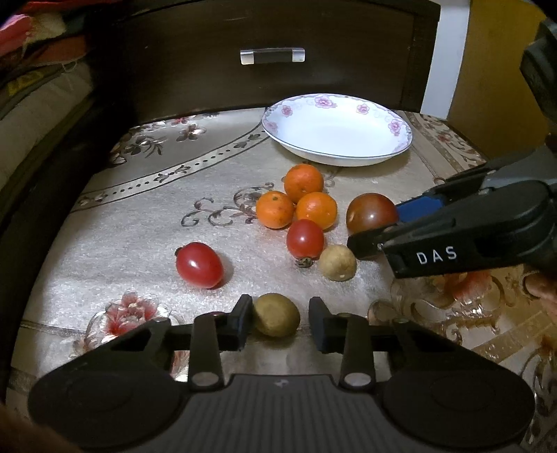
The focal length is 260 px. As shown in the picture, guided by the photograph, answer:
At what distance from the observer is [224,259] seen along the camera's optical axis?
190 mm

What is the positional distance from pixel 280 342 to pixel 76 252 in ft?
0.665

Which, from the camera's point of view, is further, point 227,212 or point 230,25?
point 230,25

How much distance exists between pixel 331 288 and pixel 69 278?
0.219m

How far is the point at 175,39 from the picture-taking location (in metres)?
0.254

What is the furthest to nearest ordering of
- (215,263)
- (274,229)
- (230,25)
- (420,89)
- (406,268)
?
1. (420,89)
2. (230,25)
3. (274,229)
4. (215,263)
5. (406,268)

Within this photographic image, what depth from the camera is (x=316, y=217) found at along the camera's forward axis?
192mm

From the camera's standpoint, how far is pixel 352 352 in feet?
0.240

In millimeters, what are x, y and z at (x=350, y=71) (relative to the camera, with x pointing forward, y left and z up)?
(323, -109, 259)

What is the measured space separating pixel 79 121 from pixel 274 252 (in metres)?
0.345

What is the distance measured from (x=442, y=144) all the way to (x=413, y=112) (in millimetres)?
97

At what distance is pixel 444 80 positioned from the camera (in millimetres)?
651

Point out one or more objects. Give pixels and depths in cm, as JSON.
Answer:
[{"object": "red cherry tomato", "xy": [304, 239], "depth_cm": 17.5}, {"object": "handle", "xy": [272, 56], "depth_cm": 28.5}, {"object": "empty white flowered plate", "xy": [397, 127], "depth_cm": 28.0}, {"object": "tan longan", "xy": [276, 314], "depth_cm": 13.9}]

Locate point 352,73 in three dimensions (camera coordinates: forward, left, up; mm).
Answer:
(326, -112, 257)

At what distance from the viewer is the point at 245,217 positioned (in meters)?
0.219

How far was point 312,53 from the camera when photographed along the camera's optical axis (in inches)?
11.79

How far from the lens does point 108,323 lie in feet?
0.488

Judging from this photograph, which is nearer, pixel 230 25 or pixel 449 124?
pixel 230 25
